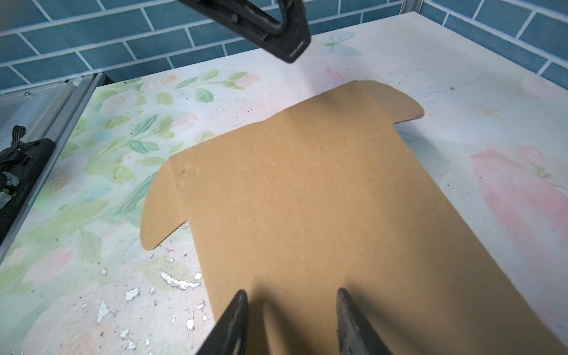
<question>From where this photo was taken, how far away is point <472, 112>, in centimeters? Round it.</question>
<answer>about 26cm</answer>
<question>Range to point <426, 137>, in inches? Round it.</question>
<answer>about 10in</answer>
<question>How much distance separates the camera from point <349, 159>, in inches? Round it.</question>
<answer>about 5in</answer>
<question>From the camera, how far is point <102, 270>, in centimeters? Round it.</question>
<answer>about 19cm</answer>
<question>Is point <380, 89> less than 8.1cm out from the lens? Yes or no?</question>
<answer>no</answer>
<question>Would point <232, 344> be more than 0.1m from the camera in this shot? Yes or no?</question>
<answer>no</answer>
